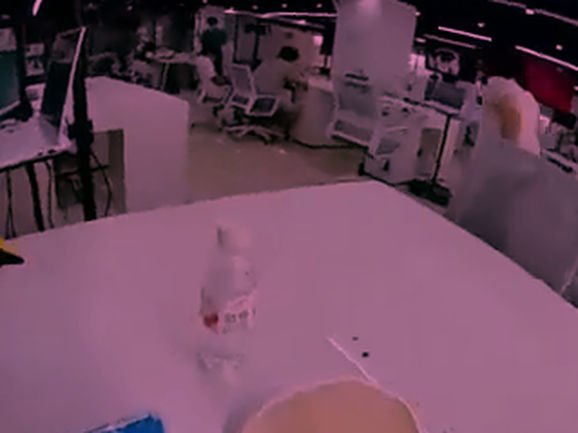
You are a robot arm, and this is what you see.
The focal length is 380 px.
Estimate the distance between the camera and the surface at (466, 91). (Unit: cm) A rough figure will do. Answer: 367 cm
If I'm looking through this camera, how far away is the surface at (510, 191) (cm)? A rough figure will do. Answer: 100 cm
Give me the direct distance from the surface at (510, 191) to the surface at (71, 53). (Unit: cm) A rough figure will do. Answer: 117 cm
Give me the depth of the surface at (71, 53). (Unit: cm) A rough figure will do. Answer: 68 cm
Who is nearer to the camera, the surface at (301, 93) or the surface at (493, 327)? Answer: The surface at (493, 327)
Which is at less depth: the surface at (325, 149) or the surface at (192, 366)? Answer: The surface at (192, 366)
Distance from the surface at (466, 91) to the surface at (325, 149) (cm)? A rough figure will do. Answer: 175 cm
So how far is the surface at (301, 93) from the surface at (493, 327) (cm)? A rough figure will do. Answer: 395 cm
